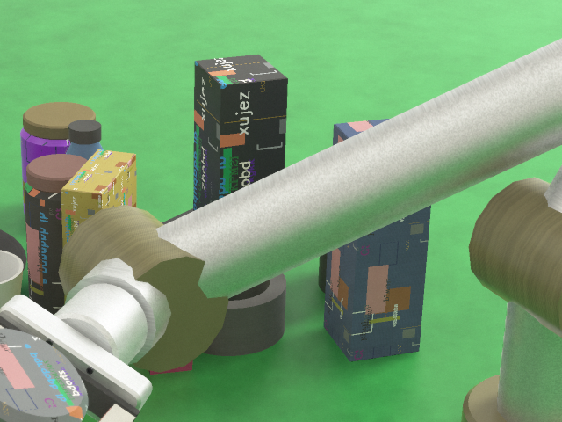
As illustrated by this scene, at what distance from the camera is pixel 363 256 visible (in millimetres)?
1266

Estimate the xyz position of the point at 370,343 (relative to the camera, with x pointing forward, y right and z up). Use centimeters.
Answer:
(130.6, 7.9, -11.8)

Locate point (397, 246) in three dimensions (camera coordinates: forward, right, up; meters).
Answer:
(1.273, 0.101, -0.031)

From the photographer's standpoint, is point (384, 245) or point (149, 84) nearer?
point (384, 245)

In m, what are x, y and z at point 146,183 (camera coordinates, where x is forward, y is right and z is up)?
(1.653, -0.152, 0.031)

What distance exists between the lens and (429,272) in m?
1.474

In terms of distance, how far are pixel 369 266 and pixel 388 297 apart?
39mm

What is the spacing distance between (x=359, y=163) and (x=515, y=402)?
0.227 meters

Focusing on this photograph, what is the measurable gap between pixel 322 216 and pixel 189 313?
128mm

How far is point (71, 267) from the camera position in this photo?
45.64 inches

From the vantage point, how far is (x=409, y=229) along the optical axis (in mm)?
1270

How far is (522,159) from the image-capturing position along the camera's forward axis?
1.112 m

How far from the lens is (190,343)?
1.141 meters

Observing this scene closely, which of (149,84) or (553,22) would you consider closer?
(149,84)

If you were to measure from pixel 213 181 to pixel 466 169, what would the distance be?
1.121 feet

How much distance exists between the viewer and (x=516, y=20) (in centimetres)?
226.5

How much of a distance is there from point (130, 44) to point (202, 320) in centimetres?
102.6

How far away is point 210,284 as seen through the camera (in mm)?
1125

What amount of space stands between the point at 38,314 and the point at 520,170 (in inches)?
32.96

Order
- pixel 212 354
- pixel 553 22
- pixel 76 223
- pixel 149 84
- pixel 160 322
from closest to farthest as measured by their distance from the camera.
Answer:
pixel 160 322 < pixel 76 223 < pixel 212 354 < pixel 149 84 < pixel 553 22

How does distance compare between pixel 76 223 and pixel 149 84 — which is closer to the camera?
pixel 76 223

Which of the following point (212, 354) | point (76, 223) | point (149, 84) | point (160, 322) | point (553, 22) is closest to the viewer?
point (160, 322)

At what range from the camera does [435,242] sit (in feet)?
5.045
